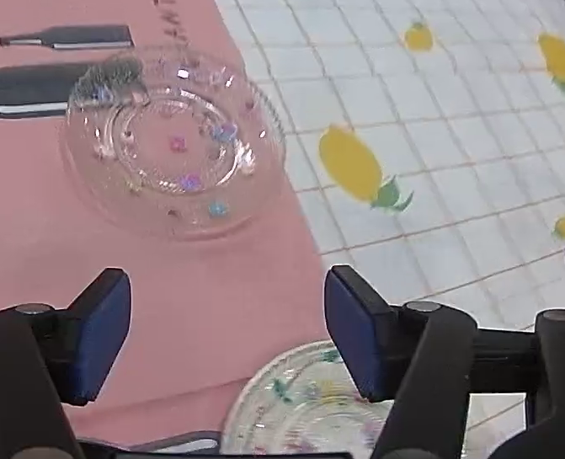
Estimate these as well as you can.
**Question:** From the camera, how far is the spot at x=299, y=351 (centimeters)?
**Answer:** 35.8

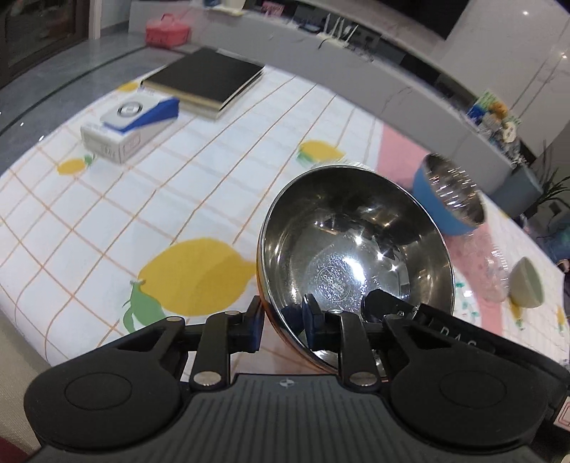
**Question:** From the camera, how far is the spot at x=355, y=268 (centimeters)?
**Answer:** 17.8

